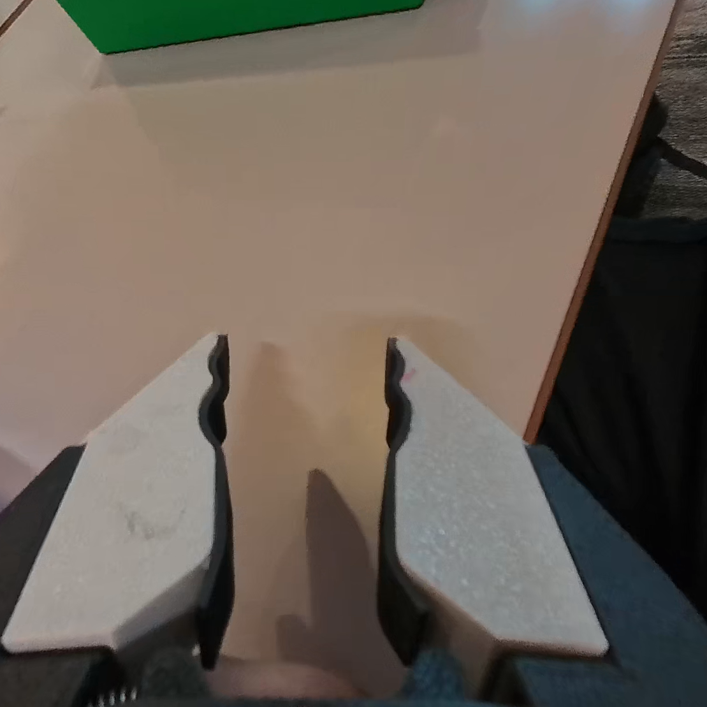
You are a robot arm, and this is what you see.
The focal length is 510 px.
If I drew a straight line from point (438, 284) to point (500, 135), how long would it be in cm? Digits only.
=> 7.9
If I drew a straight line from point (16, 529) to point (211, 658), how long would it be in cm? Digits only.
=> 10.4
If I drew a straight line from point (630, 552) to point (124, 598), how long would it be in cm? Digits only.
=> 7.1
